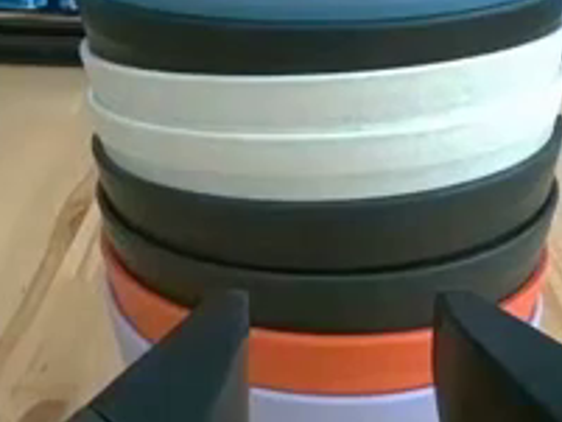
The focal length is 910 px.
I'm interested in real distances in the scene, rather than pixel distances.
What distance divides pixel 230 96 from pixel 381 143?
39 mm

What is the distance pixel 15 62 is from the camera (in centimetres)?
76.3

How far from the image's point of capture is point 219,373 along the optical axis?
0.082 meters

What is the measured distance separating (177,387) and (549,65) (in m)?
0.194

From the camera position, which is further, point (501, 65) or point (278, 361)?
point (278, 361)

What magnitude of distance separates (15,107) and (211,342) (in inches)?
24.05

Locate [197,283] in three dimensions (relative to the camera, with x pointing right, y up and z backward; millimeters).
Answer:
(-23, -20, -250)

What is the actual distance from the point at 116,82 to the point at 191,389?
169 mm

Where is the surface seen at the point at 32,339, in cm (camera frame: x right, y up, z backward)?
(-11.1, -5.7, -40.3)

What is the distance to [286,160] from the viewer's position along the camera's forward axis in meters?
0.226

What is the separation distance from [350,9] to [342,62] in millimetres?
13

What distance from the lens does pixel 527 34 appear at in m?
0.234

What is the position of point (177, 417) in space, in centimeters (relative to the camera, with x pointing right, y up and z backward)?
(-0.8, -1.6, -7.3)

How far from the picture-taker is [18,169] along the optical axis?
22.26 inches

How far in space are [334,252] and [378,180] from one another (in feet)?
0.076

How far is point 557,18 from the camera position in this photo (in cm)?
24.4

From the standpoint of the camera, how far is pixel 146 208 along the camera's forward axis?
9.84 inches

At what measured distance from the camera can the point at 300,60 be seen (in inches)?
8.39

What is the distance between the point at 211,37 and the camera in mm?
214
